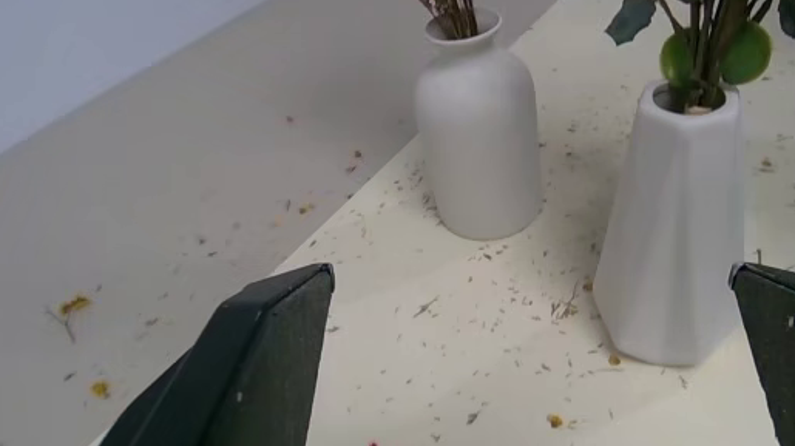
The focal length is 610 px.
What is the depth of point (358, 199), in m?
0.458
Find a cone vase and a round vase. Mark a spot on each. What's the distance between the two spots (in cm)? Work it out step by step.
Cone vase: pixel (676, 223), depth ≈ 25.6 cm
Round vase: pixel (476, 125), depth ≈ 34.9 cm
Difference across the image ≈ 10.2 cm
Depth difference = 34.9 - 25.6 = 9.3 cm
Distance = √(difference across the image² + depth difference²) = √(10.2² + 9.3²) = 13.8 cm
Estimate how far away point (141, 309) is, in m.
0.405
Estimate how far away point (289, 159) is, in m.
0.510
